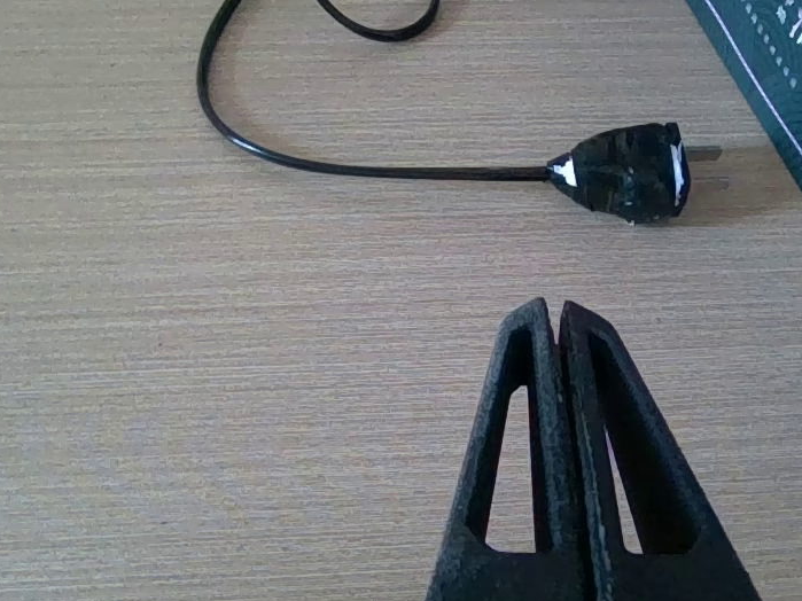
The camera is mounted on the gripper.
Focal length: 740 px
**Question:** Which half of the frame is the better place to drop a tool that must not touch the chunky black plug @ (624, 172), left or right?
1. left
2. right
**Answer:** 1. left

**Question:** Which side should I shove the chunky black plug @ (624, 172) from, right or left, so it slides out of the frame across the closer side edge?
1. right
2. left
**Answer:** 2. left

